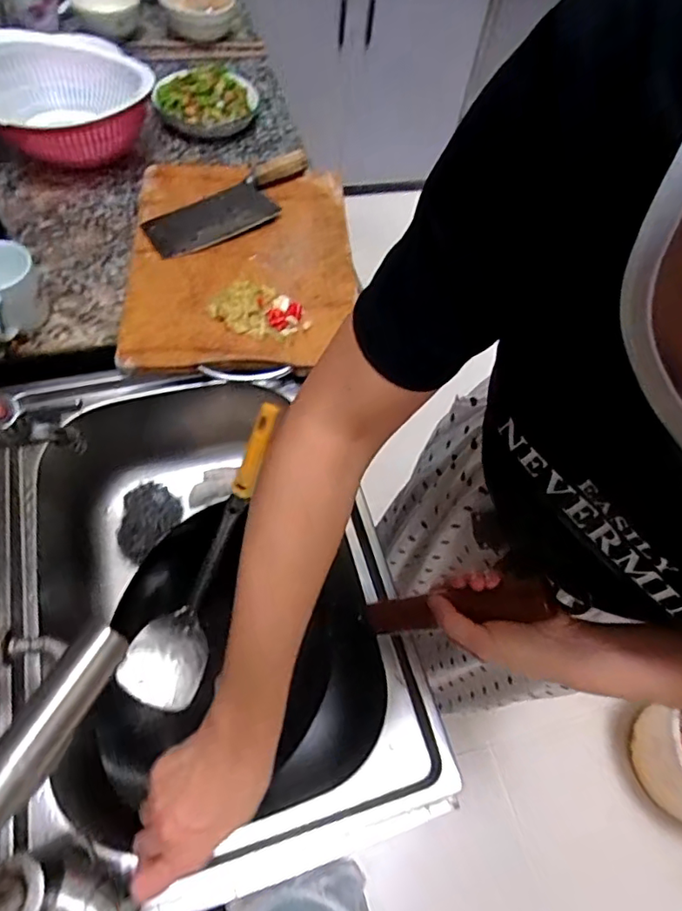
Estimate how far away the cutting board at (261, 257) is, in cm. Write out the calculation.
Opposite edges: (126, 282), (358, 282)
Actual size ≈ 31.8 cm
Size in pixels = 358 - 126 = 232 px
Focal length ≈ 550 px
Distance = focal length · actual size / size in pixels = 550 · 31.8 / 232 = 75.4 cm
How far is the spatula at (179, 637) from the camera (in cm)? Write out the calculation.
Opposite edges: (280, 409), (125, 693)
Actual size ≈ 37.0 cm
Size in pixels = √((280 - 125)² + (693 - 409)²) = 324 px
Distance = focal length · actual size / size in pixels = 550 · 37.0 / 324 = 62.8 cm
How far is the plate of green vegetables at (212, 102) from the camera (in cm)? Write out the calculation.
Opposite edges: (151, 102), (260, 102)
Actual size ≈ 18.3 cm
Size in pixels = 260 - 151 = 109 px
Distance = focal length · actual size / size in pixels = 550 · 18.3 / 109 = 92.3 cm
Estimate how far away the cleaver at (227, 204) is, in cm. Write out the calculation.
Opposite edges: (150, 243), (308, 164)
Actual size ≈ 25.6 cm
Size in pixels = √((308 - 150)² + (243 - 164)²) = 177 px
Distance = focal length · actual size / size in pixels = 550 · 25.6 / 177 = 79.5 cm
